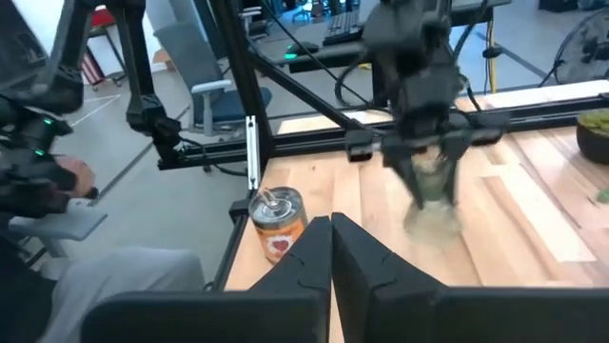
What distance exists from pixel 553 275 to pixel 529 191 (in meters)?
0.155

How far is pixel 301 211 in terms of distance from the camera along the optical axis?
416 millimetres

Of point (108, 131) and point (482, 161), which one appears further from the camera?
point (108, 131)

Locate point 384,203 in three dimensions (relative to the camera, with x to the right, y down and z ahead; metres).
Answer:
(0.136, 0.049, 0.509)

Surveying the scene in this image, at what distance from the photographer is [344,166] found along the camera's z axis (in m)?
0.619

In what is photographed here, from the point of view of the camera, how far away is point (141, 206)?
213.5 cm

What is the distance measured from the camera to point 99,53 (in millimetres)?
4902

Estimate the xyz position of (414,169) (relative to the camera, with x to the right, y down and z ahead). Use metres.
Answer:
(0.124, -0.005, 0.340)

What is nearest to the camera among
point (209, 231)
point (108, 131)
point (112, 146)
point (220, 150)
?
point (220, 150)

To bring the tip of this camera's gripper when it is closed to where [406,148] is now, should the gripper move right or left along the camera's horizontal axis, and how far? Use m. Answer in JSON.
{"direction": "right", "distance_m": 0.106}

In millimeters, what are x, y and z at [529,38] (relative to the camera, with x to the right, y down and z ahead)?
(2493, -1479, 3343)

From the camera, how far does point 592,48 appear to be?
208.7 centimetres

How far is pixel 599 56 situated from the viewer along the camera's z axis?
210.6 cm

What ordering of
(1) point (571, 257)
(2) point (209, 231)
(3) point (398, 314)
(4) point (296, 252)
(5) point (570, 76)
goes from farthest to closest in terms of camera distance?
(5) point (570, 76) → (2) point (209, 231) → (1) point (571, 257) → (4) point (296, 252) → (3) point (398, 314)

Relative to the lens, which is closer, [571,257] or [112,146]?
[571,257]

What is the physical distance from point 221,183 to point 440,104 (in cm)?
199.9

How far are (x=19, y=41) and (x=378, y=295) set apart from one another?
638.0 cm

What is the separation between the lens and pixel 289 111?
2.709 metres

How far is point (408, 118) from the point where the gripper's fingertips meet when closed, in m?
0.264

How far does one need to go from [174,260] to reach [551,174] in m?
0.829

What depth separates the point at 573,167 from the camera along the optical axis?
0.492 meters

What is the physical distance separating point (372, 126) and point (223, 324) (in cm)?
69.2

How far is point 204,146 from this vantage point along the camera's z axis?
0.773 metres

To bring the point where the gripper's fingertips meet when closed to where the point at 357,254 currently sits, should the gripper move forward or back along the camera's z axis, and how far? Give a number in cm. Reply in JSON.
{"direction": "back", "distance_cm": 3.6}

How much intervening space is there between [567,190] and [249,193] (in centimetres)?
52.0

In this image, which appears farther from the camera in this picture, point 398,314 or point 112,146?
point 112,146

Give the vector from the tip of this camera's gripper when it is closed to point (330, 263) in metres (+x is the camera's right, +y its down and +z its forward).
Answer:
(-0.004, 0.002, -0.040)
